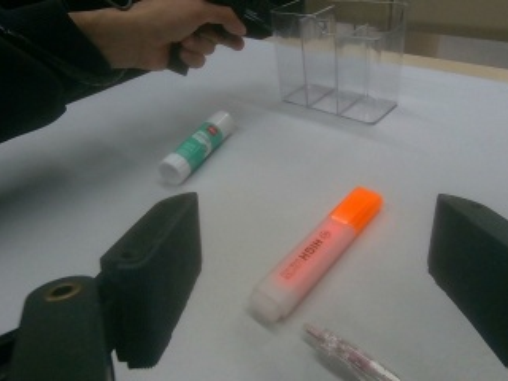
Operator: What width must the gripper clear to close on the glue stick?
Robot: 26 mm
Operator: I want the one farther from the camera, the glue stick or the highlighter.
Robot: The glue stick
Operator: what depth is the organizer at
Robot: 327 mm
